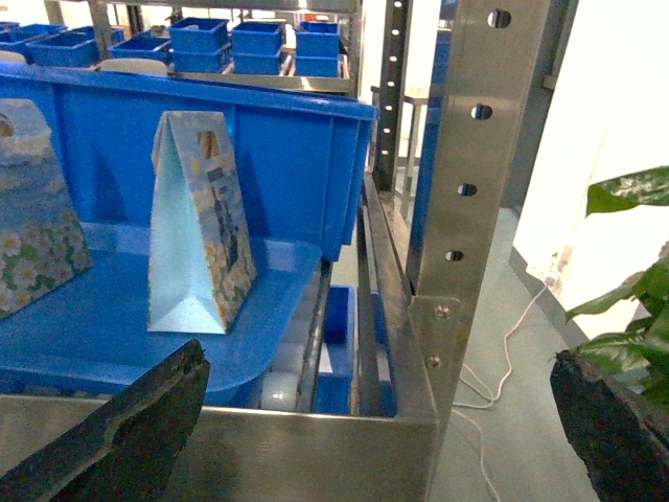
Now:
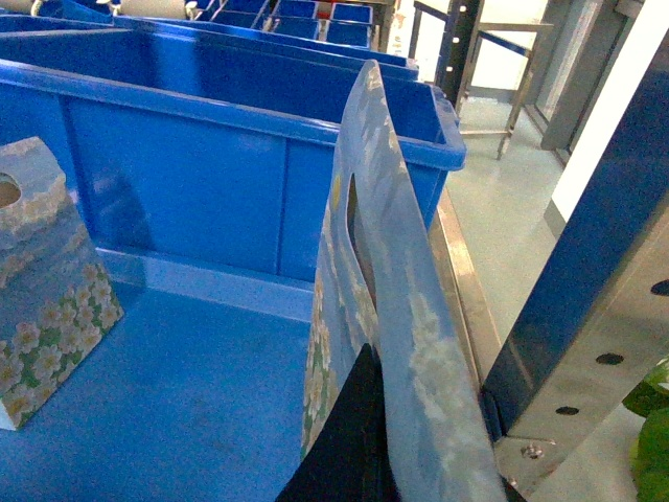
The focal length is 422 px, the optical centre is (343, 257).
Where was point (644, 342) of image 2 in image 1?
[485, 169]
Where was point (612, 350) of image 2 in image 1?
[465, 180]
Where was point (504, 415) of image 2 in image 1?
[414, 284]
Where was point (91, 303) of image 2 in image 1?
[65, 242]
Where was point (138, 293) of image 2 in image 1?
[109, 255]
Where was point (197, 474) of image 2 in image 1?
[151, 346]
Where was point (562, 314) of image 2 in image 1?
[429, 162]
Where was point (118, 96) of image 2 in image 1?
[98, 81]
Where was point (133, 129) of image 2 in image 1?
[109, 110]
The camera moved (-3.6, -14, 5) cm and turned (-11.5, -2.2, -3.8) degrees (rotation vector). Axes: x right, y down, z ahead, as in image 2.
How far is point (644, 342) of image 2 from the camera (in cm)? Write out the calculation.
Match in image 1: (485, 169)
Lens distortion: small
With the camera's turn undone = (485, 169) rotated by (11.5, 2.2, 3.8) degrees = (522, 85)
Parallax in y = 85 - 342 = -257 px
Pixels from centre = 85 - 257 = -172 px
Depth = (focal length * move down - pixels from centre * move ahead) / parallax = (422 * (-14) - (-172) * 5) / (-257) = (-5908 - (-860)) / (-257) = -5048 / (-257) = 19.6 cm
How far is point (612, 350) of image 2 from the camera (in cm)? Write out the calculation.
Match in image 1: (465, 180)
Lens distortion: small
With the camera's turn undone = (465, 180) rotated by (11.5, 2.2, 3.8) degrees = (499, 96)
Parallax in y = 96 - 350 = -254 px
Pixels from centre = 96 - 257 = -161 px
Depth = (focal length * move down - pixels from centre * move ahead) / parallax = (422 * (-14) - (-161) * 5) / (-254) = (-5908 - (-805)) / (-254) = -5103 / (-254) = 20.1 cm
